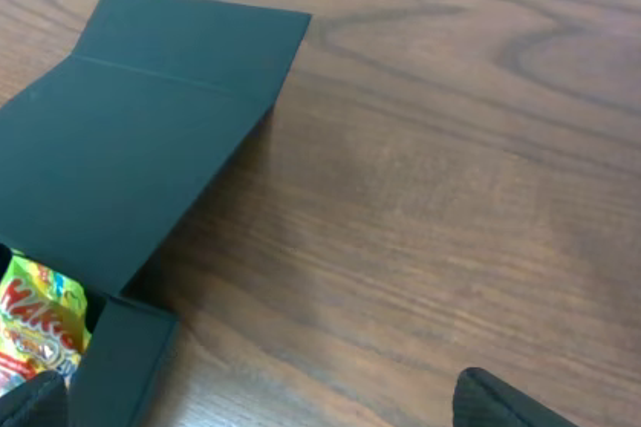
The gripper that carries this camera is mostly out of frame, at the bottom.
1. The gripper must shift which way to line up with the lid, left or right? Tell me briefly.
Left, judging by the image.
2. I need the approach-axis distance from the fingertips to the lid. Tell me briefly.
Approx. 9.5 inches.
